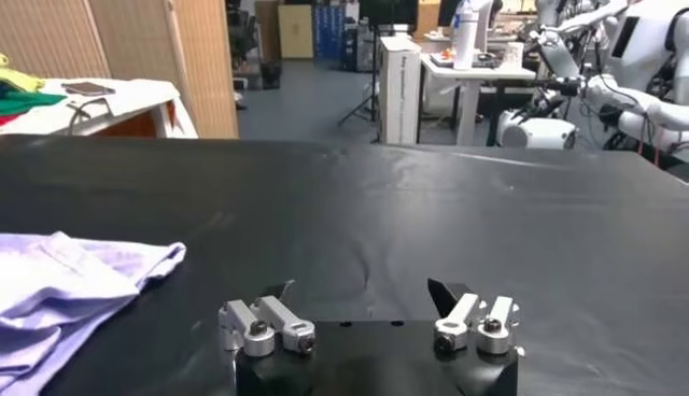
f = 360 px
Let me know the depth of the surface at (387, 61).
127.7 centimeters
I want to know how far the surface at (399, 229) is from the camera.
39.9 centimeters
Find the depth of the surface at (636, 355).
25.5 centimeters
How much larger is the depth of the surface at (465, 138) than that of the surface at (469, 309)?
132.9 centimeters
